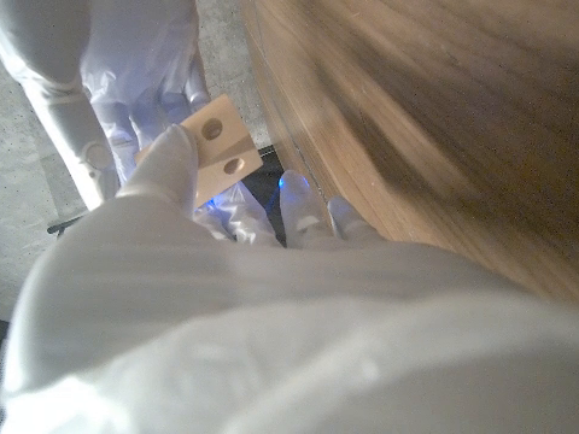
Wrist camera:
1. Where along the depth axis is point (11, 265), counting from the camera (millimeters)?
969 millimeters.
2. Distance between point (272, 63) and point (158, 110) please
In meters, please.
0.332 meters.
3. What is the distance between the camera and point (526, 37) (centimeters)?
9.5 centimeters.
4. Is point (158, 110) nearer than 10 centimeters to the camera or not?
No.
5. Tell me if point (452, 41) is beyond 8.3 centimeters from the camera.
Yes.
